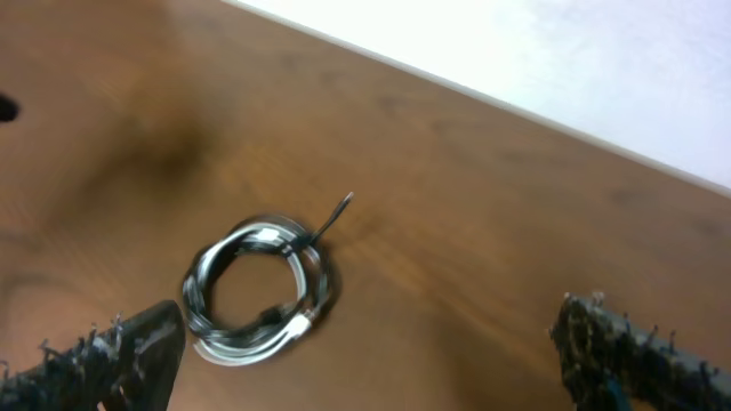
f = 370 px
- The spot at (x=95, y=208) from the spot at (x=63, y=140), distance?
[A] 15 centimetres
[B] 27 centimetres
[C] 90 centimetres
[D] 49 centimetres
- [A] 15 centimetres
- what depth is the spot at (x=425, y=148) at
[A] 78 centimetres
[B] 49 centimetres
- [B] 49 centimetres
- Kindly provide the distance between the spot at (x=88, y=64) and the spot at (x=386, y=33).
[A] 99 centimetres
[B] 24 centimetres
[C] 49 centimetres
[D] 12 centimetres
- [C] 49 centimetres
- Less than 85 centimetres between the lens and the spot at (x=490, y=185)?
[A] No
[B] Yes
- [B] Yes
